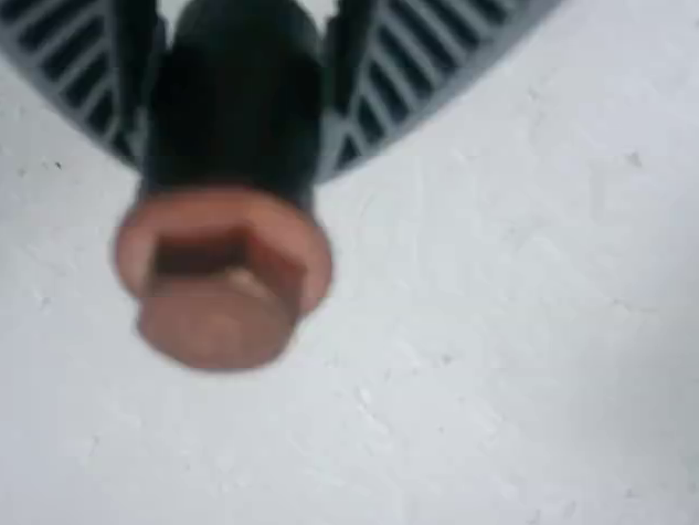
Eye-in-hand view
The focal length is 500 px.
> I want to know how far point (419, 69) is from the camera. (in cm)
5.5
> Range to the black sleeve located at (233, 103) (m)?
0.058
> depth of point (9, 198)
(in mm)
256
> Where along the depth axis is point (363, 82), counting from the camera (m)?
0.058
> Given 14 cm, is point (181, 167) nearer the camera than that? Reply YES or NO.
YES
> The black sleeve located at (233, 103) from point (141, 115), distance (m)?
0.014
